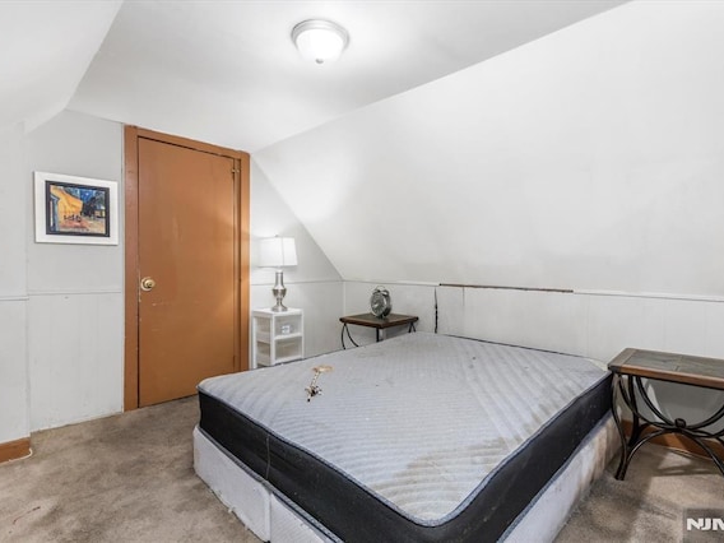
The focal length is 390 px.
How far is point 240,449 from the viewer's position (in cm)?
171

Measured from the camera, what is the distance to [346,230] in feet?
12.5

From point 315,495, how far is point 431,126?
212cm

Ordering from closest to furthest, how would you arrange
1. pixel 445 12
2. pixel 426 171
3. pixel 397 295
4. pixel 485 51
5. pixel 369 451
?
pixel 369 451
pixel 445 12
pixel 485 51
pixel 426 171
pixel 397 295

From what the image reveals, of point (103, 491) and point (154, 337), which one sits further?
point (154, 337)

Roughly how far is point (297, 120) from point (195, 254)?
1411 millimetres

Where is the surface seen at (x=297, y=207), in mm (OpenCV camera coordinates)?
(-641, -638, 3900)

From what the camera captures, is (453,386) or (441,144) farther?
(441,144)

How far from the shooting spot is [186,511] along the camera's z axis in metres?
1.75

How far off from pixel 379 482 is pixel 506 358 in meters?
1.63

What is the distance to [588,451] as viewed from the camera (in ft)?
6.24

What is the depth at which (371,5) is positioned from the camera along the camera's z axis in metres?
1.58

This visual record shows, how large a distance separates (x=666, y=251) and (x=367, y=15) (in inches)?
83.0

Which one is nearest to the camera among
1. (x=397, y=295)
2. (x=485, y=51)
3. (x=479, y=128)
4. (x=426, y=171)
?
(x=485, y=51)

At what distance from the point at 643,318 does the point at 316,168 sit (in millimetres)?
2612

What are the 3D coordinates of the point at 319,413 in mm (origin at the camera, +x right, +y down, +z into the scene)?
(-180, 595, 1649)

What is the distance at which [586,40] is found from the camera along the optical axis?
1.74 meters

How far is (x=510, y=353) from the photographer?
2689 millimetres

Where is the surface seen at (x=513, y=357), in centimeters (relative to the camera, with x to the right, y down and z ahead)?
(98, 56, 259)

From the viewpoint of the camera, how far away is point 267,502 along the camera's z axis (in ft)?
5.02

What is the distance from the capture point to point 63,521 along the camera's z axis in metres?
1.68

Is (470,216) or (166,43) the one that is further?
(470,216)

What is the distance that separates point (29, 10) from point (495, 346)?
2.95 metres
